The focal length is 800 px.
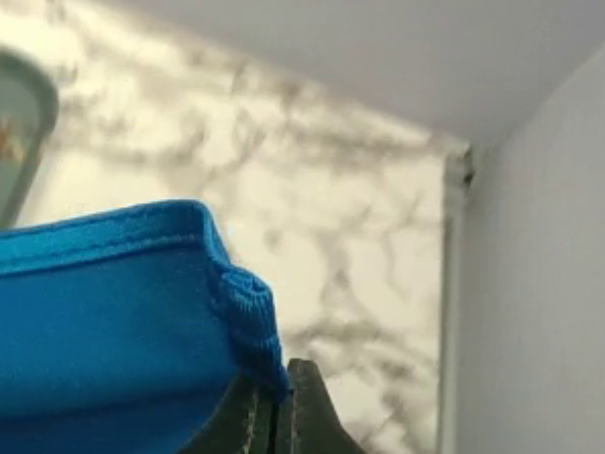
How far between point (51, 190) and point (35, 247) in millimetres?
402

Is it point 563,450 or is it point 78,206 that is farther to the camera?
point 78,206

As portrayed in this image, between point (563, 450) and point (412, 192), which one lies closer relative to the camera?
point (563, 450)

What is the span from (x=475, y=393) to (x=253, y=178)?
24.3cm

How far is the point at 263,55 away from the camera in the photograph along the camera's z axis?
68.5 centimetres

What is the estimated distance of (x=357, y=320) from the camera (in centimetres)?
58.7

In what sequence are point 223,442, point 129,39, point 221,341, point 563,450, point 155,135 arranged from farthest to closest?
point 129,39, point 155,135, point 563,450, point 221,341, point 223,442

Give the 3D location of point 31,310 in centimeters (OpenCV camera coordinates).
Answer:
(-5.5, 1.7, 16.3)

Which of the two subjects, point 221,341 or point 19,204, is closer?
point 221,341

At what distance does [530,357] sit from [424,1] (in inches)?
11.17

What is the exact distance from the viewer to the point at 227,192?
1.973ft

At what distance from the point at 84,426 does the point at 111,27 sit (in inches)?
20.56

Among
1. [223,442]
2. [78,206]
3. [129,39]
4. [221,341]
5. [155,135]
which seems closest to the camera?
[223,442]

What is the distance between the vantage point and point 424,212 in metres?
0.67

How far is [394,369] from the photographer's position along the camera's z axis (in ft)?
1.90

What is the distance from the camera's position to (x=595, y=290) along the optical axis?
53.8 cm

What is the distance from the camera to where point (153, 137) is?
1.975ft

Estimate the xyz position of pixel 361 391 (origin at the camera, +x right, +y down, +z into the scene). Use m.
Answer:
(0.042, 0.116, 0.557)

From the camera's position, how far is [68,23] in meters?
0.62

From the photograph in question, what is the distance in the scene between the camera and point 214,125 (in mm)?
630

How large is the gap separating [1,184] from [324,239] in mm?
235

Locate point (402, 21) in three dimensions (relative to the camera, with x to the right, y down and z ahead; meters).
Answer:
(0.079, -0.163, 0.644)

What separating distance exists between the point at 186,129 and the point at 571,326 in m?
0.32
